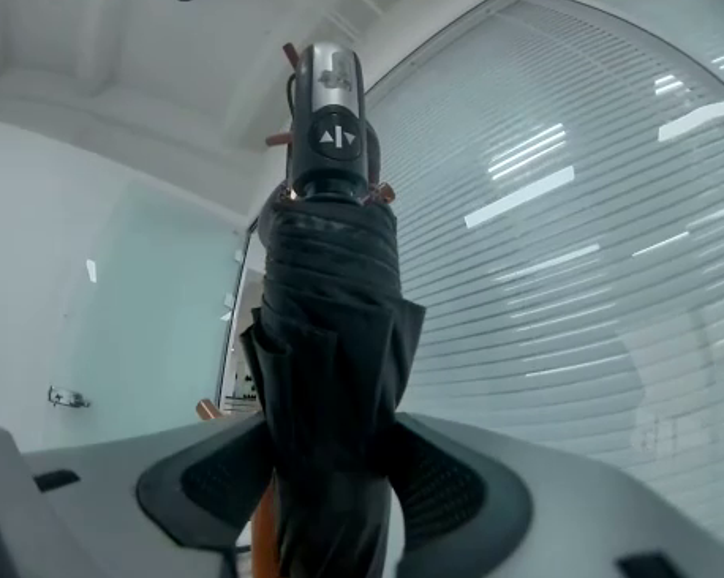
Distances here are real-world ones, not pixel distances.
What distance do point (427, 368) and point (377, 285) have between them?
36.0cm

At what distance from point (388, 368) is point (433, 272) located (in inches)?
15.67

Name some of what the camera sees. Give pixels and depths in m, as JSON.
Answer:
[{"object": "umbrella", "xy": [329, 373], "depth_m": 0.077}]

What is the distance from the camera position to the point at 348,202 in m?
0.10

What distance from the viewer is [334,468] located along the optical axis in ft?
0.26

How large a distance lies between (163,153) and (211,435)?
7.363ft

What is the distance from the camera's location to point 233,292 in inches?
57.30

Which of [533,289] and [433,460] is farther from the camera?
[533,289]

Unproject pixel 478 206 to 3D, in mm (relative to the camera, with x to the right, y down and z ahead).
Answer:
(221, -156, 427)

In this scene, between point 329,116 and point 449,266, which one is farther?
point 449,266

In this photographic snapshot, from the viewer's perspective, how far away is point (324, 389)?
7.7 cm

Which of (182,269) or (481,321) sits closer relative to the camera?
(481,321)

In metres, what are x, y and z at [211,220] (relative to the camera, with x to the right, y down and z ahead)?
(-1.059, -0.507, 1.465)

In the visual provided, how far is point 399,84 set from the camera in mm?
778

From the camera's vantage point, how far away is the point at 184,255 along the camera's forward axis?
1260 millimetres

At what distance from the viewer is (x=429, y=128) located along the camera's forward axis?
23.08 inches

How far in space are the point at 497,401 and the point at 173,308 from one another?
1534 mm

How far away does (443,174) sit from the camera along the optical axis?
0.51m
